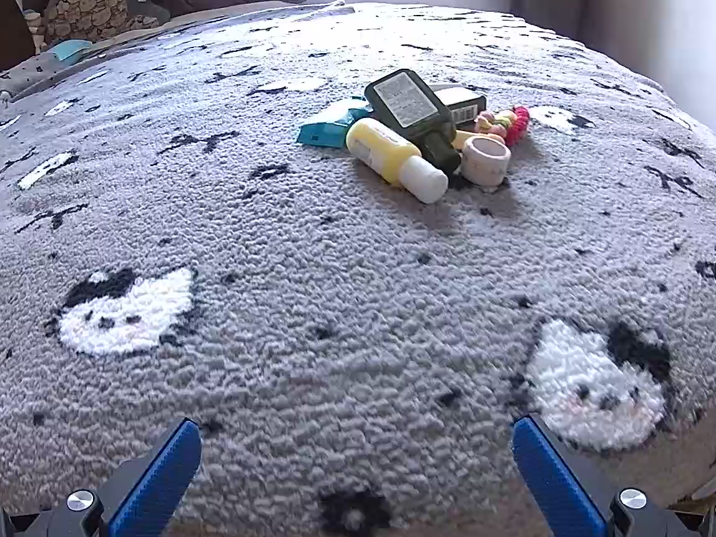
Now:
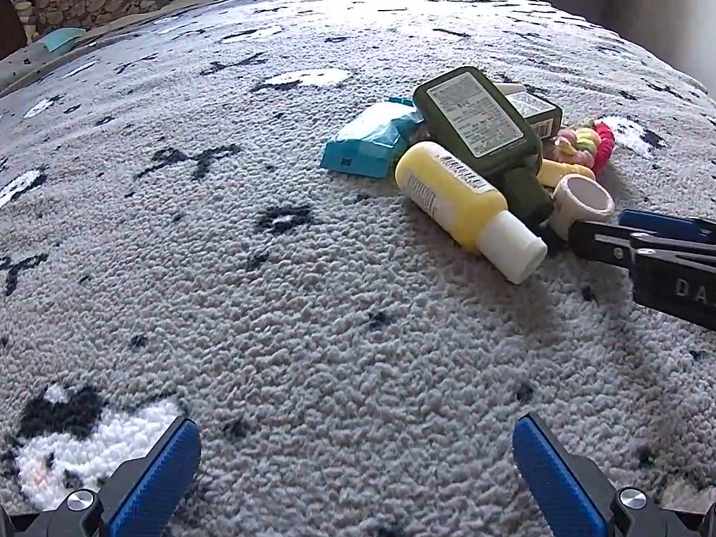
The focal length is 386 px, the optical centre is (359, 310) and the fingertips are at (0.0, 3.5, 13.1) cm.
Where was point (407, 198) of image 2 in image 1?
[356, 158]
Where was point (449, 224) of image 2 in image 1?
[380, 169]
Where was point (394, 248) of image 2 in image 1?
[342, 184]
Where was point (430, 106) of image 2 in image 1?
[374, 97]
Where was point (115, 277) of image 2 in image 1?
[147, 209]
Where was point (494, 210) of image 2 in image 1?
[407, 156]
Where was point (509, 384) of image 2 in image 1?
[412, 253]
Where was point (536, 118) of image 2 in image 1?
[461, 104]
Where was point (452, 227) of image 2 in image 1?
[382, 170]
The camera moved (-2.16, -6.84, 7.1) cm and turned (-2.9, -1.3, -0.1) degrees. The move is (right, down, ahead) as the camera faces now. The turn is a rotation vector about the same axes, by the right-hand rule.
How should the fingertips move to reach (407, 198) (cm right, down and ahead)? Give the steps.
In image 1: (356, 158)
Lens distortion: too large to triangulate
Depth ≈ 19.6 cm
Right of the camera ≈ 2.5 cm
Down from the camera ≈ -5.9 cm
Offset = (right, down, depth) − fingertips = (2.5, -5.9, 19.6) − (0.0, 3.5, 13.1) = (2.5, -9.4, 6.5) cm
Between the fingers? no
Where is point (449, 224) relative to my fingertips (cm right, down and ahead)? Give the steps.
In image 1: (380, 169)
Lens distortion: too large to triangulate
Depth ≈ 16.7 cm
Right of the camera ≈ 4.0 cm
Down from the camera ≈ -3.9 cm
Offset = (right, down, depth) − fingertips = (4.0, -3.9, 16.7) − (0.0, 3.5, 13.1) = (4.0, -7.4, 3.6) cm
Between the fingers? no
